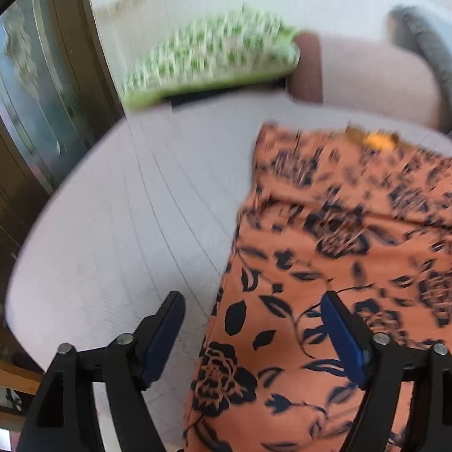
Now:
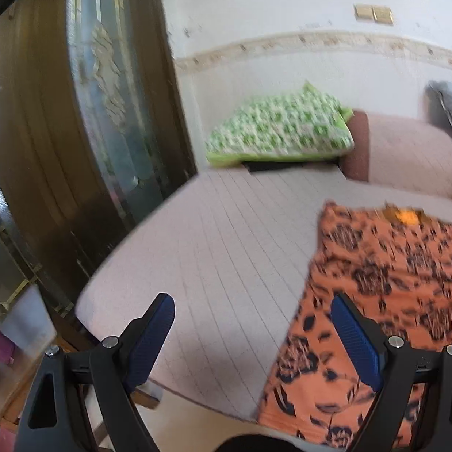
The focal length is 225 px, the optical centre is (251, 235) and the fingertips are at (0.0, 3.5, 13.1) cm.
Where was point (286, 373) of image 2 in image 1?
[207, 402]
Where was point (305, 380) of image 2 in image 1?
[240, 413]
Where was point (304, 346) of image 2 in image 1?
[229, 360]
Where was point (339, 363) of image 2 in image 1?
[292, 383]
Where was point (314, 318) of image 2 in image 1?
[246, 309]
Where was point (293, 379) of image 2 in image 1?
[220, 411]
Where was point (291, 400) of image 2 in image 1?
[224, 438]
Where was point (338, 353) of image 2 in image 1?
[289, 367]
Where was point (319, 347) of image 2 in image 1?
[255, 359]
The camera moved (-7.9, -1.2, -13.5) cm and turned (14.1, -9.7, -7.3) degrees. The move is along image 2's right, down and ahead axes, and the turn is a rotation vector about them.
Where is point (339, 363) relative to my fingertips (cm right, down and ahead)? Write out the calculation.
In image 1: (292, 383)
Lens distortion: significant, but it mostly cancels in the depth
Corrected for the turn = (292, 383) rotated by (-14.1, 9.7, 7.3) degrees = (319, 499)
Disparity in y = 499 - 363 = 136 px
Pixels from centre = 499 - 235 = 264 px
Depth = (focal length · move down - pixels from centre · move ahead) / disparity = (225 · (-1.2) - 264 · (-13.5)) / 136 = (-270 - (-3564)) / 136 = 3294 / 136 = 24.2 cm
Right of the camera ≈ 11.4 cm
Down from the camera ≈ 16.6 cm
From the fingertips = (right, down, depth) - fingertips = (11.4, 16.6, 24.2) - (0.0, 3.5, 13.1) = (11.4, 13.1, 11.1) cm
Would closing now pinch that exact spot? no
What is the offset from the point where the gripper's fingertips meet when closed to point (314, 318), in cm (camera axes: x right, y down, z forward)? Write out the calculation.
In image 1: (246, 309)
Lens distortion: too large to triangulate
Estimated depth ≈ 30.6 cm
Right of the camera ≈ 9.3 cm
Down from the camera ≈ 12.2 cm
From the fingertips = (right, down, depth) - fingertips = (9.3, 12.2, 30.6) - (0.0, 3.5, 13.1) = (9.3, 8.7, 17.5) cm
Would closing now pinch that exact spot? no
